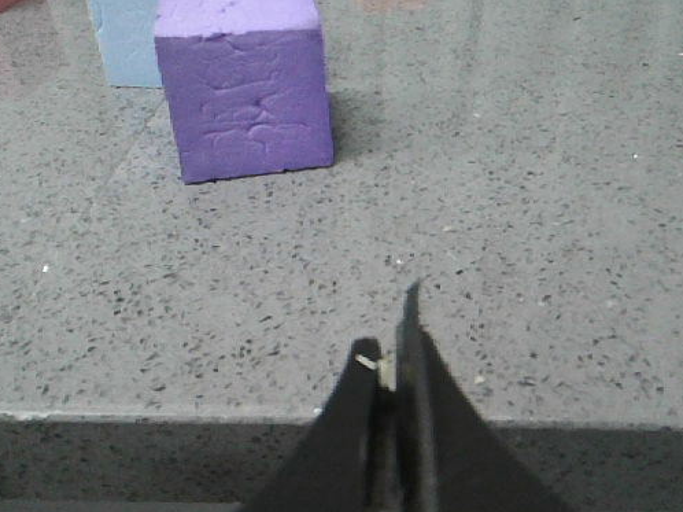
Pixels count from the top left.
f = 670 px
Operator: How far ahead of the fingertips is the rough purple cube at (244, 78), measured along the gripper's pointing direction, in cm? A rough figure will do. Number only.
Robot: 15
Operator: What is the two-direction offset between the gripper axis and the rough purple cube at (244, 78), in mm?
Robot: left by 53 / up by 27
